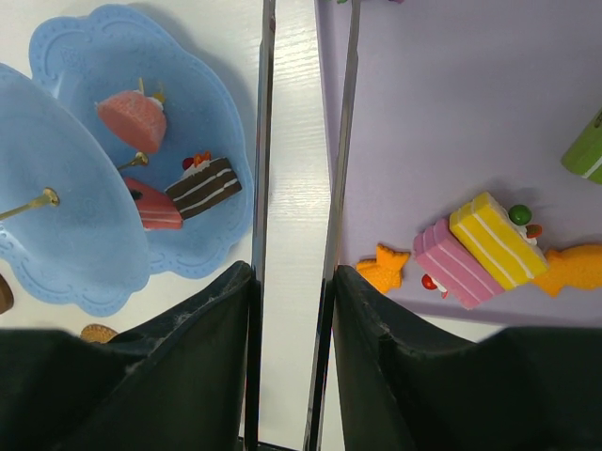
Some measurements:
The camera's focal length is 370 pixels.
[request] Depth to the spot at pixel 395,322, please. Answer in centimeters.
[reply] 8.3 centimeters
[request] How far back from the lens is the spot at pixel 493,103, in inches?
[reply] 9.5 inches
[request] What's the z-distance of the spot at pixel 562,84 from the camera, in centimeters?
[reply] 22.5 centimeters
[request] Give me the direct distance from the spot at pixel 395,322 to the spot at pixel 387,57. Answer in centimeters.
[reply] 22.0 centimeters
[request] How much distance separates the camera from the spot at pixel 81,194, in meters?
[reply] 0.267 meters
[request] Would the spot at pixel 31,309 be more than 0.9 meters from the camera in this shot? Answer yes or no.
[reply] no
